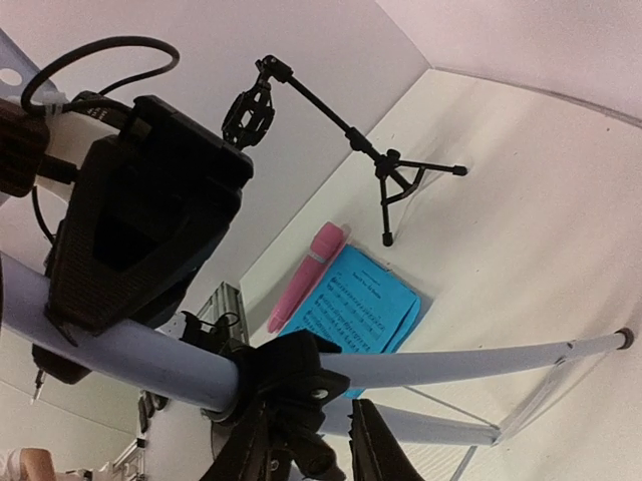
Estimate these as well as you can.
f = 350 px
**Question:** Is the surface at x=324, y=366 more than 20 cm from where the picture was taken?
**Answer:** no

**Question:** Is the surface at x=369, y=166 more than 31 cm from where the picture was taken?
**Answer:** yes

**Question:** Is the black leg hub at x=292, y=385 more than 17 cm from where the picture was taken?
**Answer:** no

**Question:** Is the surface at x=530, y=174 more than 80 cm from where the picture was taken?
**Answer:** no

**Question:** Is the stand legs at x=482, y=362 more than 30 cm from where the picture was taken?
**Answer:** no

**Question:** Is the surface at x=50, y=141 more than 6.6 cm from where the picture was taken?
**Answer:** yes

